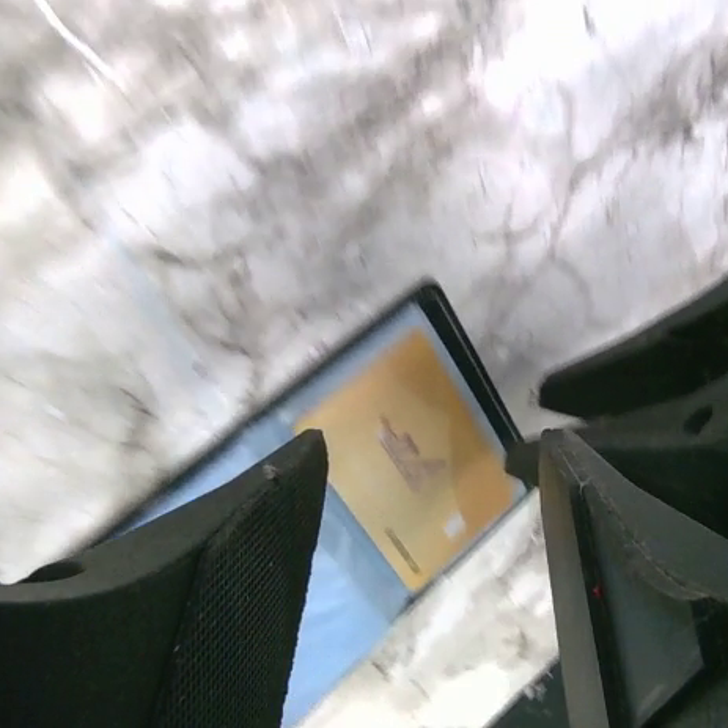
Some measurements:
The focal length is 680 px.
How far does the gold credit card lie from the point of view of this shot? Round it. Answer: Roughly 10 inches
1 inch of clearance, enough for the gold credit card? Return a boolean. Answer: False
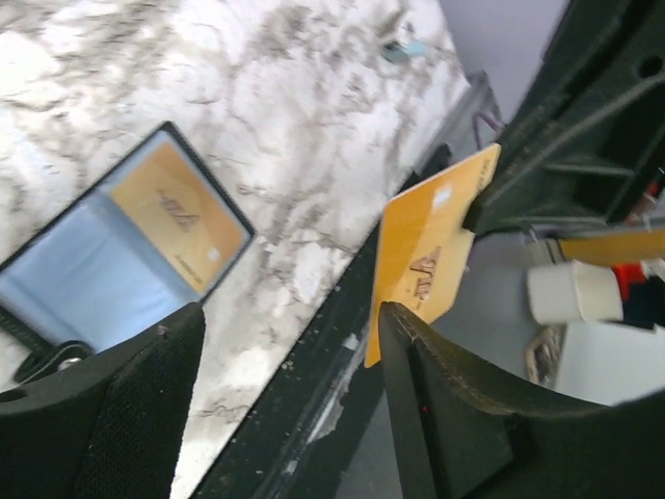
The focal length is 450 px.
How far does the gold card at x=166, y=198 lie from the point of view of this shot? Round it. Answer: Roughly 11 inches
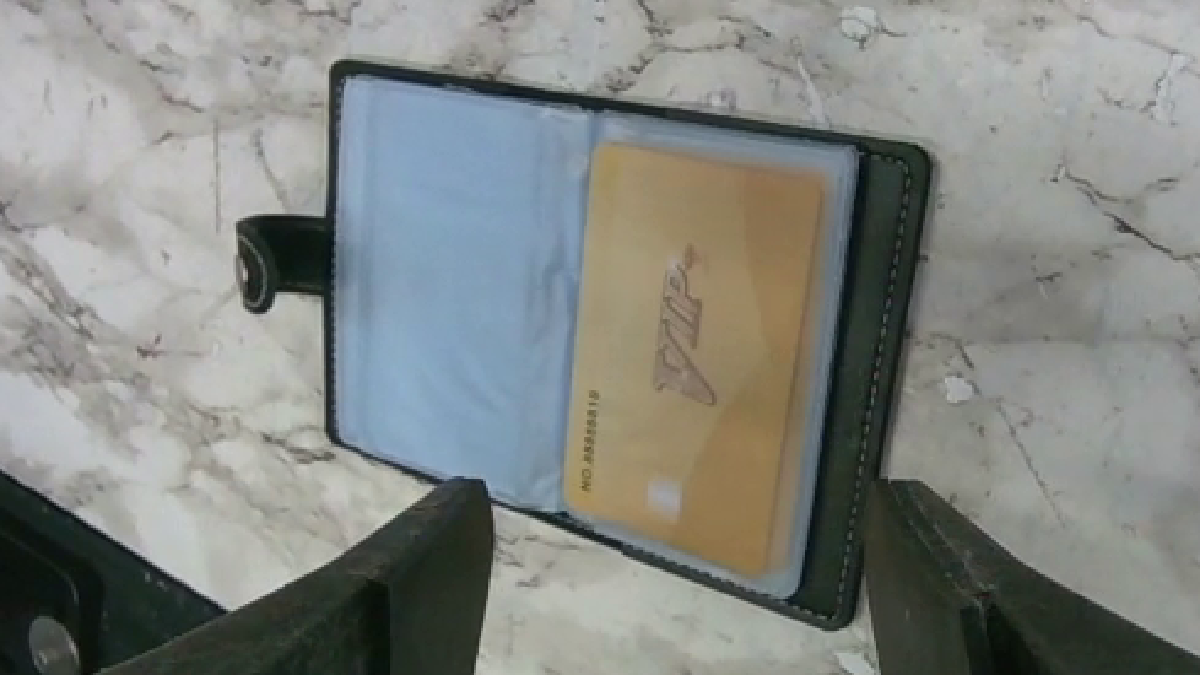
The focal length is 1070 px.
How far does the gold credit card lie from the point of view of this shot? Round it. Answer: Roughly 9 inches
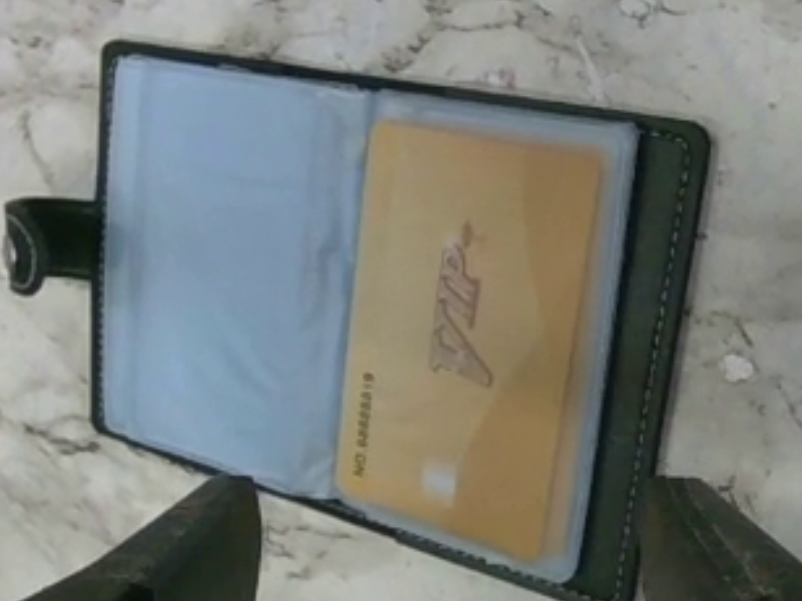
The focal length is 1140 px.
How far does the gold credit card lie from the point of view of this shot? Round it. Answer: Roughly 9 inches
